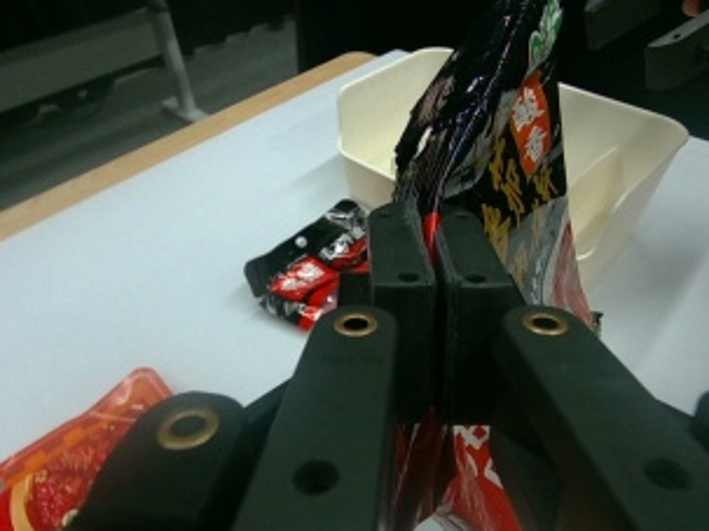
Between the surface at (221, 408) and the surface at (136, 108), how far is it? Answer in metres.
2.269 metres.
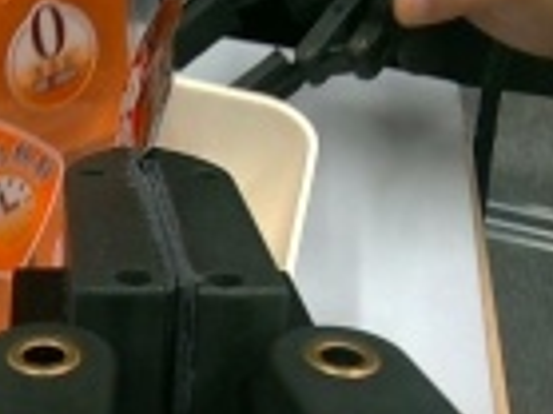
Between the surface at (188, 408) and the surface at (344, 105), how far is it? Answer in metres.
0.429 metres.
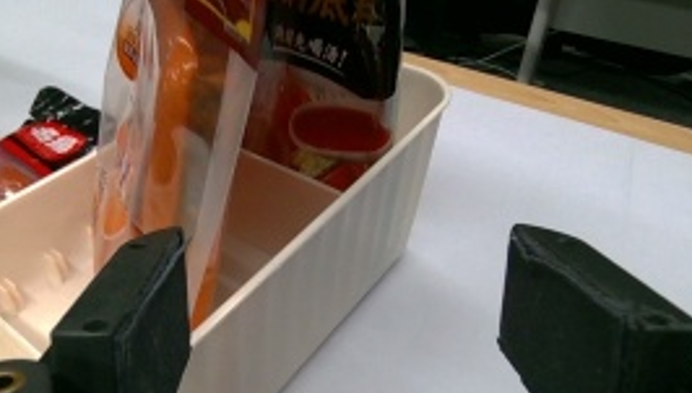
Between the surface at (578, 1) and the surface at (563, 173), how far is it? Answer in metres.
1.454 metres.
